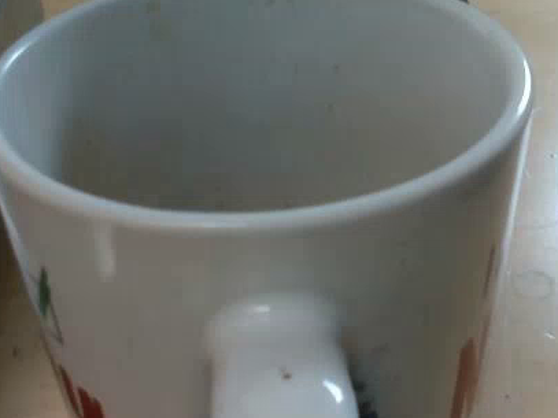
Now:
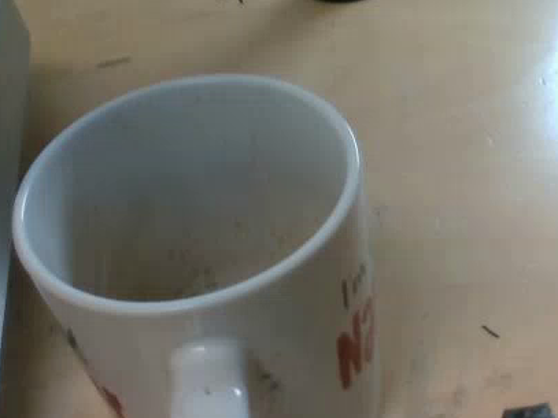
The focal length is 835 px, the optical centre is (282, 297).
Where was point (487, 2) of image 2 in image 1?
out of view
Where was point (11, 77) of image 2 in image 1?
hidden
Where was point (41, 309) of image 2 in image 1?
[6, 325]
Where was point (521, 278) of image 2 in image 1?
out of view
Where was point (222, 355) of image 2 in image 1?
moved
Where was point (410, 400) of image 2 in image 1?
out of view
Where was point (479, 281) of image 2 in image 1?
out of view
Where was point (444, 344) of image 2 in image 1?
out of view
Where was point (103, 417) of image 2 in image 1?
out of view
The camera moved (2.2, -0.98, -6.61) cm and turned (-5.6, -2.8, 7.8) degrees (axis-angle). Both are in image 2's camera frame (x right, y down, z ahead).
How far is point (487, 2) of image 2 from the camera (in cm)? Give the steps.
Match in image 1: out of view, so can't triangulate
Estimated depth ≈ 39.4 cm
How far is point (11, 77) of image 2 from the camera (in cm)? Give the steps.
Match in image 1: hidden, so can't triangulate
Estimated depth ≈ 34.3 cm
